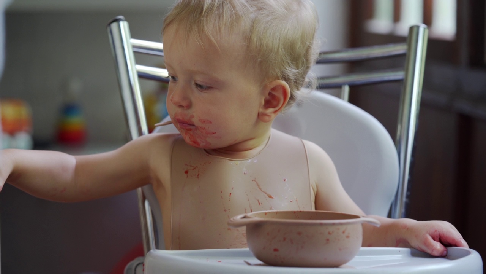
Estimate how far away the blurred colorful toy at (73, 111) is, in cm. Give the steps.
Edges: (71, 77), (71, 144)
Real size ≈ 20.7 cm
Size in the image = 144 − 77 = 67 px
Focal length ≈ 1090 px
Distance = focal length × real size / size in the image = 1090 × 20.7 / 67 = 336.8 cm
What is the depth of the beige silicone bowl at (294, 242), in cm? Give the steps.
Edges: (228, 224), (380, 224)
Real size ≈ 16.0 cm
Size in the image = 380 − 228 = 152 px
Distance = focal length × real size / size in the image = 1090 × 16.0 / 152 = 114.7 cm
